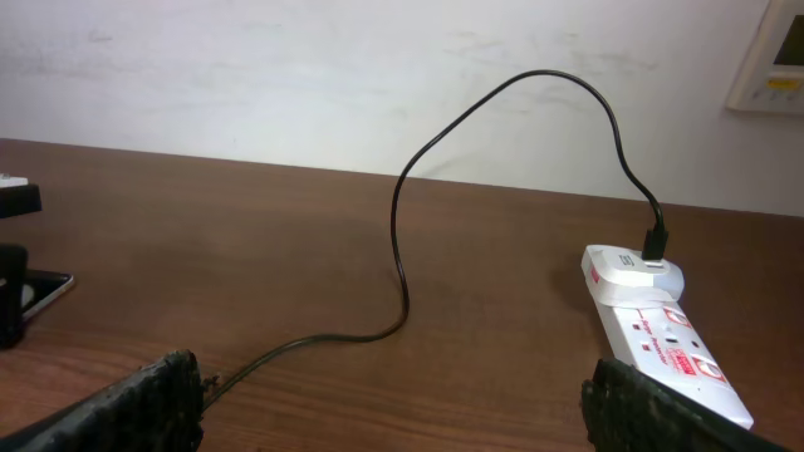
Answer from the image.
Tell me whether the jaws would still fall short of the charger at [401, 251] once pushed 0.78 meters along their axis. No.
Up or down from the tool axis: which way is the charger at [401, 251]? Down.
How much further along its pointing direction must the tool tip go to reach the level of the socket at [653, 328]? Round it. 0.19 meters.
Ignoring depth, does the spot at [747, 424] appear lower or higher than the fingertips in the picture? Lower.
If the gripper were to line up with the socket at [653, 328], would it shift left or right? Right.
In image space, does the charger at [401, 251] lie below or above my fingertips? Above.
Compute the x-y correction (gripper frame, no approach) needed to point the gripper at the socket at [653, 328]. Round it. Right 0.20 meters, down 0.14 meters.
